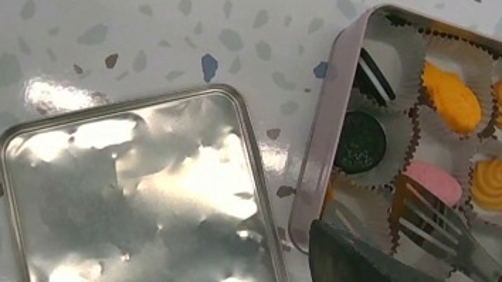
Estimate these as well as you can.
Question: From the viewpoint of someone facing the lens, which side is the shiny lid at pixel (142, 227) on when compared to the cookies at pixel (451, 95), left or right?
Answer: right

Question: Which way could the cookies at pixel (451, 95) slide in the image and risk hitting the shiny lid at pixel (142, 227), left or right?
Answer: left

